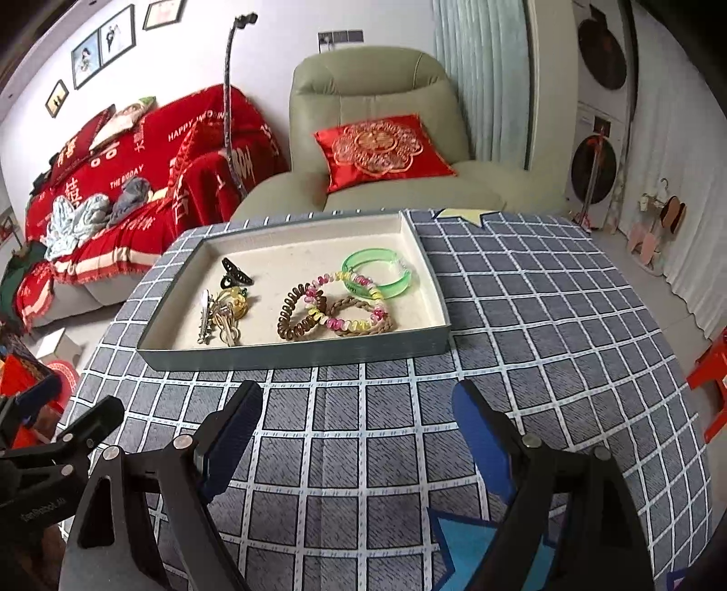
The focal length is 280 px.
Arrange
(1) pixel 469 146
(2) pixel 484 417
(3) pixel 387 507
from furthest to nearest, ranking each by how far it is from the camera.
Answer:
1. (1) pixel 469 146
2. (3) pixel 387 507
3. (2) pixel 484 417

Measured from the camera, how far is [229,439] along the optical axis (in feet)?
0.254

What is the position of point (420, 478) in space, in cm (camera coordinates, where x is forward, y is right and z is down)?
(15.4, 4.2, 10.9)

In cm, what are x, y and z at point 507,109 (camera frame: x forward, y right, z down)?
(75.2, 58.8, -77.8)

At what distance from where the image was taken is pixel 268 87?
3.763 feet

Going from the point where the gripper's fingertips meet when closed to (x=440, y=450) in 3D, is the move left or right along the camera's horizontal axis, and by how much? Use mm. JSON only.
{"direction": "right", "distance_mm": 56}

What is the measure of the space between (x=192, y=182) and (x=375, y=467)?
92.0cm

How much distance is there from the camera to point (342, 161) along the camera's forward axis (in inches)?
31.97

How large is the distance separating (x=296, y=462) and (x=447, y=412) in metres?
0.113

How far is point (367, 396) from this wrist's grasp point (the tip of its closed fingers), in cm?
8.0

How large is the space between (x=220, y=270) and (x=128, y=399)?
0.207 m

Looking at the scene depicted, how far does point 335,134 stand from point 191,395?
983 mm

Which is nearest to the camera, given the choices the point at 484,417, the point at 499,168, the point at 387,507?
the point at 484,417

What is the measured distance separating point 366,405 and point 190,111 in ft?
5.432

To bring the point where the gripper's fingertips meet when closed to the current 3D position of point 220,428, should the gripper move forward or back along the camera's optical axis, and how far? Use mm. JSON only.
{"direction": "back", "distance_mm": 53}

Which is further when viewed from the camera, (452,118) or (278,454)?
(452,118)

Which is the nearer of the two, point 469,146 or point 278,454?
point 278,454

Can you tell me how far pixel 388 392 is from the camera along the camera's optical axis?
20.4 cm

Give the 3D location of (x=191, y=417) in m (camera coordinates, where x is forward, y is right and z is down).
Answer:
(0.196, -0.139, 0.091)

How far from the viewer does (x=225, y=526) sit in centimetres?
13.2

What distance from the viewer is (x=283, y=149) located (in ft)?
4.581

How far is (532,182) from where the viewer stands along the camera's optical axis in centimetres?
67.0

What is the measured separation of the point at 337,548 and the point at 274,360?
0.493 feet

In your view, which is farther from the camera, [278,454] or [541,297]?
[541,297]

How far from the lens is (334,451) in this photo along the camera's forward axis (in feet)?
0.569

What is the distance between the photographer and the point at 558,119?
72.4 centimetres

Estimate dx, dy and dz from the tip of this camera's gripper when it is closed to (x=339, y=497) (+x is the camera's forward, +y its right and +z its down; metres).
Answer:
(0.021, -0.011, 0.083)
